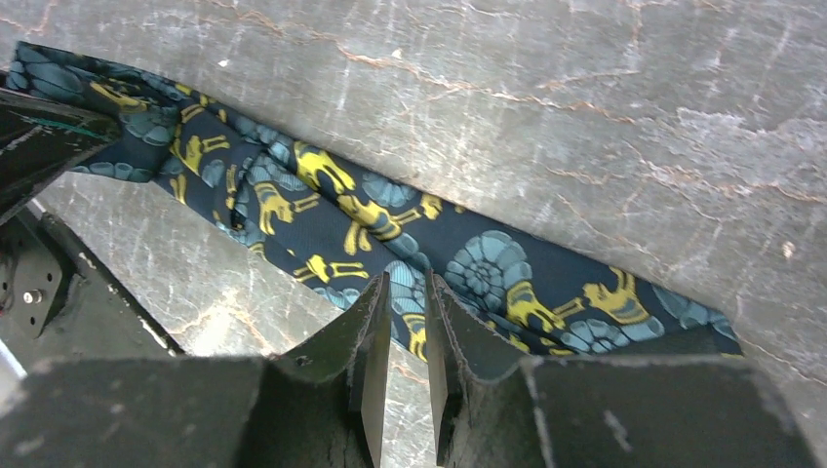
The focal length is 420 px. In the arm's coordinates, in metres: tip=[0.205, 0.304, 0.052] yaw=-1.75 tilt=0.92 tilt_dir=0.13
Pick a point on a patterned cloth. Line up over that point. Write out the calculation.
Patterned cloth: at (339, 224)
Where the gripper would land: (444, 270)
Gap right in the picture: about -0.047 m
Gap up in the picture: about 0.021 m
Picture right, in the arm's axes = (cos(yaw), sin(yaw)) = (cos(-1.75), sin(-1.75)) = (-0.178, -0.984)
Picture up, in the arm's axes = (-sin(yaw), cos(yaw)) = (0.984, -0.178)
Move = gap right * picture right + gap up * picture up = -0.047 * (-0.178, -0.984) + 0.021 * (0.984, -0.178) = (0.029, 0.043) m
Target = tip + move = (0.205, 0.304) + (0.029, 0.043) = (0.234, 0.347) m
Distance to move = sqrt(0.029^2 + 0.043^2) = 0.052 m
Already lined up (within 0.02 m)? 0.052 >= 0.02, so no
